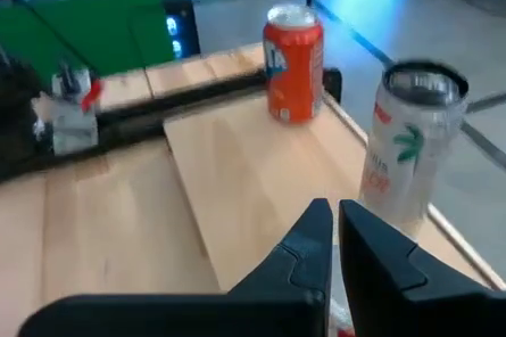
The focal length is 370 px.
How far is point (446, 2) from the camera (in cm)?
289.4
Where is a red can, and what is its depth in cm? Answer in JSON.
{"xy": [292, 29], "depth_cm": 36.7}
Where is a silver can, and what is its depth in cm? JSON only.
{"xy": [421, 89], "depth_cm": 22.8}
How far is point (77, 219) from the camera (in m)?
0.40
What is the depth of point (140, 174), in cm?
44.6
